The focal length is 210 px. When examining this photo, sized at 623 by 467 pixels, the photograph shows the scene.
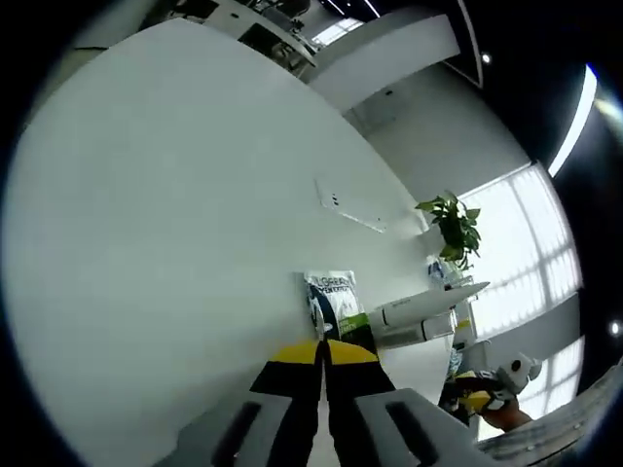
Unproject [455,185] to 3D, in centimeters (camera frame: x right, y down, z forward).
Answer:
(160.6, -73.4, 200.3)

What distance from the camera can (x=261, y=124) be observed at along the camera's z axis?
0.274 metres

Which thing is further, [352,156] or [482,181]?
[482,181]

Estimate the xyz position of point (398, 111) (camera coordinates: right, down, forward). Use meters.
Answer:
(1.161, -2.017, 2.424)

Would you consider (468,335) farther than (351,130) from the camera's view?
Yes

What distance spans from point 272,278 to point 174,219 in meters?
0.104

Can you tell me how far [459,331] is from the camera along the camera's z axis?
1797 millimetres

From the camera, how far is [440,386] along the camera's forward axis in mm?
510

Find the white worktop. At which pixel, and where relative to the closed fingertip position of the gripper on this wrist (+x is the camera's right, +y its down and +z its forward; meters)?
(175, 214), offset (-0.114, -0.076, 0.010)

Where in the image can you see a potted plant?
(455, 221)

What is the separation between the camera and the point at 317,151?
1.287ft

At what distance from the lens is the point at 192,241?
0.458 feet

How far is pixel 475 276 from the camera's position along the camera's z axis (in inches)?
72.30

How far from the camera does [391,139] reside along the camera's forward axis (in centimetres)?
250.2

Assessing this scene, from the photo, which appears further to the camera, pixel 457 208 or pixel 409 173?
pixel 409 173

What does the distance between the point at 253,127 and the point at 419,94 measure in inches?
129.91

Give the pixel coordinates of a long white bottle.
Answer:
(421, 307)

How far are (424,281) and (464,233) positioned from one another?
379 mm

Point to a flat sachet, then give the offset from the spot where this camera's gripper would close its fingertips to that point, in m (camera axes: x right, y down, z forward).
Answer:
[336, 304], offset (0.021, 0.018, 0.113)

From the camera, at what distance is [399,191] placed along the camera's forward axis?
1.060 metres

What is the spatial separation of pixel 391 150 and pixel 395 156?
11.2 centimetres
